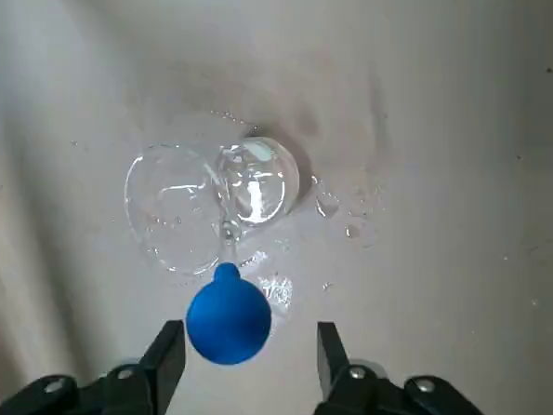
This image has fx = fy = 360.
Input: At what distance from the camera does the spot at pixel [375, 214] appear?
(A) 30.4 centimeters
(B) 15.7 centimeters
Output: (A)
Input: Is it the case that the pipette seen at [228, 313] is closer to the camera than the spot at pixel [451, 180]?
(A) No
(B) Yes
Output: (B)
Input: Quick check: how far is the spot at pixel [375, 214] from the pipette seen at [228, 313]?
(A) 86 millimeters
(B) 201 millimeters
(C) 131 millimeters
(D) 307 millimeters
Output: (B)
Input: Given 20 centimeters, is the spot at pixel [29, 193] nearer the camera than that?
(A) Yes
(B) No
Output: (B)
